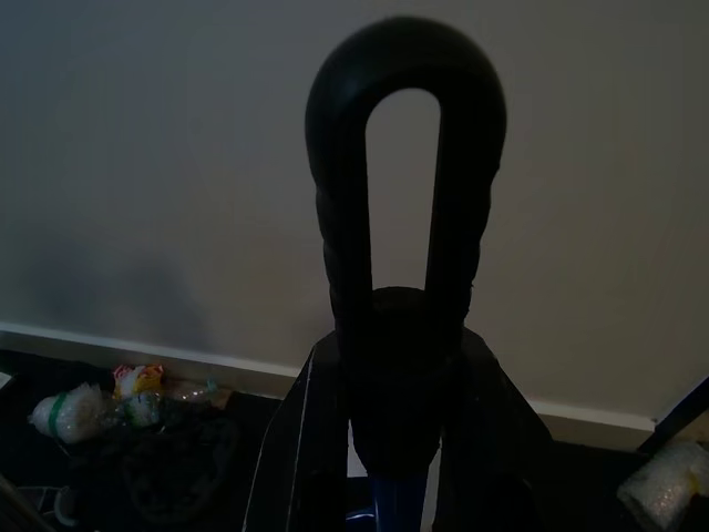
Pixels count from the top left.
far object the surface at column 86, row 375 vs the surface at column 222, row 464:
The surface at column 86, row 375
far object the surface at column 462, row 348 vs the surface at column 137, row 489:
The surface at column 137, row 489
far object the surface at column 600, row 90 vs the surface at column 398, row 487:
The surface at column 600, row 90
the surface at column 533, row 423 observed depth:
69 millimetres
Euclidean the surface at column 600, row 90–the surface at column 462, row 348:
355 millimetres
